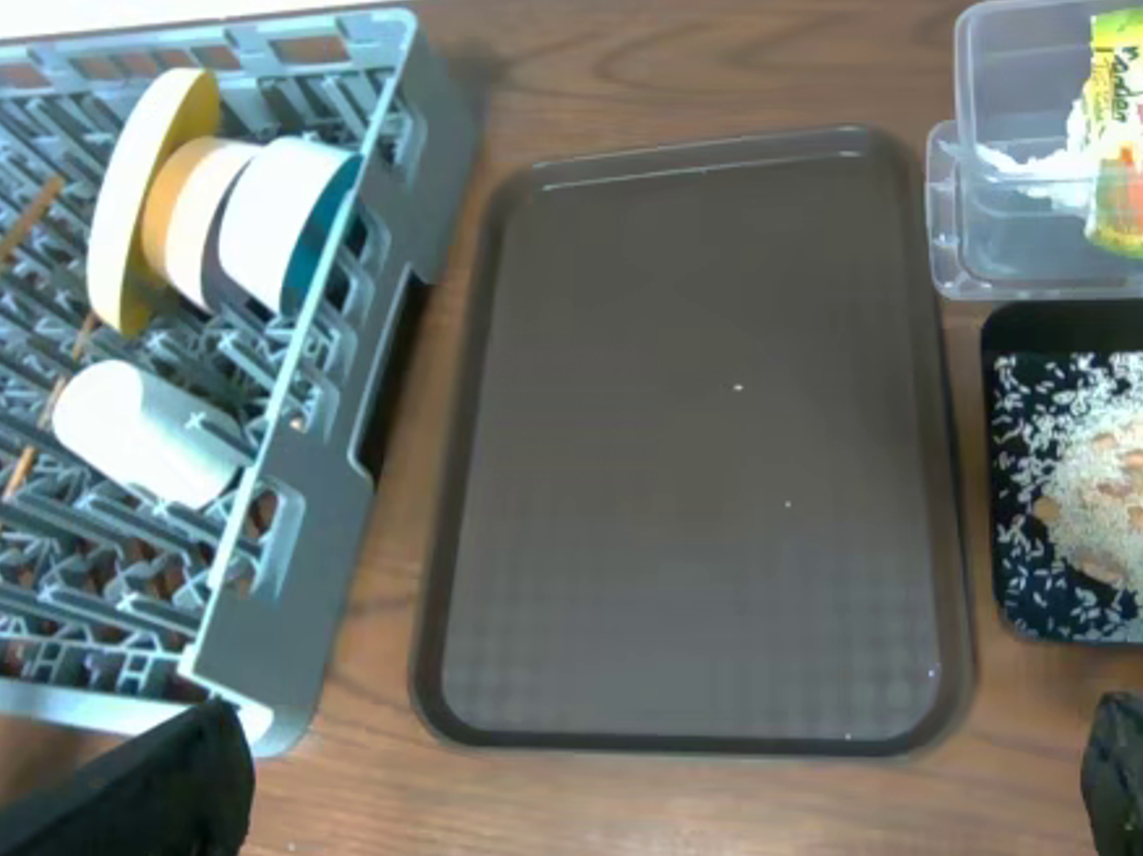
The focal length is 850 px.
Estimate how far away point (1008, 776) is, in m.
0.402
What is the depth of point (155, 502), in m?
0.522
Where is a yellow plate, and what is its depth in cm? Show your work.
Location: (173, 116)
Edges: (105, 322), (186, 69)
Span in the image = √((186 - 105)² + (322 - 69)²) = 266 px
Actual span ≈ 16.6 cm
Depth = focal length · actual span / span in the image = 850 · 16.6 / 266 = 53.0 cm
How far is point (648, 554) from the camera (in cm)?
48.7
